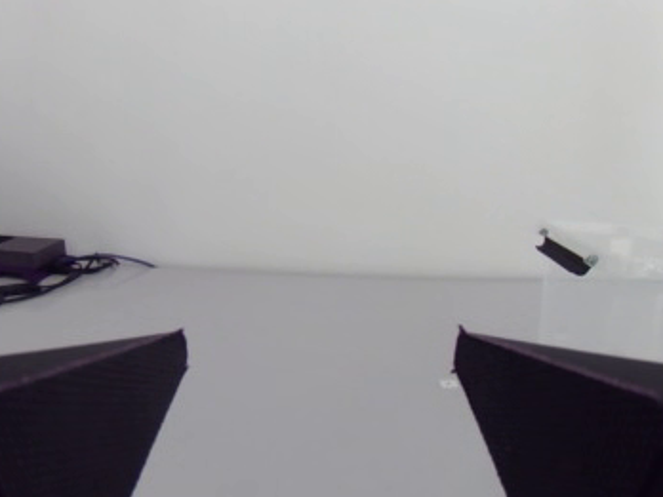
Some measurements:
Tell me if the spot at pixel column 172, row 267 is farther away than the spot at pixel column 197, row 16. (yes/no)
Yes.
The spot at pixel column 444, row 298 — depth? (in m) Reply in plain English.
That's 0.71 m.
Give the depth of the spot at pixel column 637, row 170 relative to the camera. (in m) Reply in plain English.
Approximately 0.76 m.
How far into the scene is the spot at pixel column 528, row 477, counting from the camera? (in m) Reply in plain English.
0.07 m or so.
